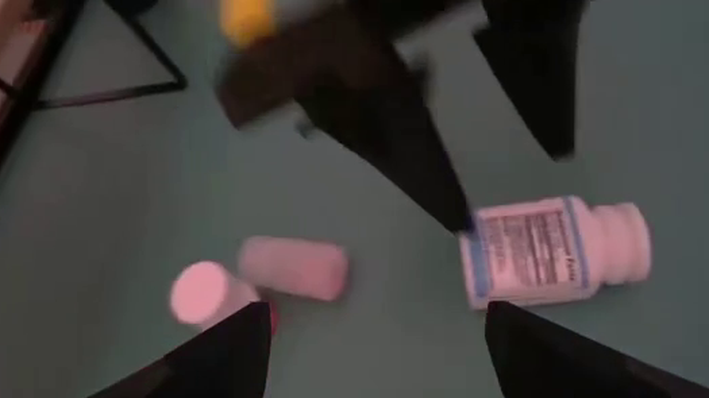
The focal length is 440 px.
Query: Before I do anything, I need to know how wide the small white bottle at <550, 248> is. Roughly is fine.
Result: about 5 cm
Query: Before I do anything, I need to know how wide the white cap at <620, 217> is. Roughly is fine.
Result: about 2 cm
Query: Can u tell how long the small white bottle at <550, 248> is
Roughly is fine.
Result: about 8 cm
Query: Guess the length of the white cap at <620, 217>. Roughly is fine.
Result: about 4 cm
